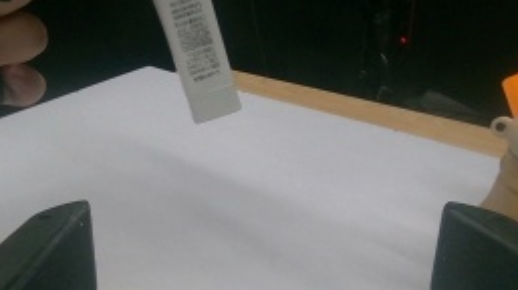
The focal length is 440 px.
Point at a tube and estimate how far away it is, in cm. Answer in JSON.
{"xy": [190, 37], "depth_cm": 16.5}
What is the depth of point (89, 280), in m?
0.092
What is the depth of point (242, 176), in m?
0.376
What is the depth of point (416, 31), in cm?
191.1
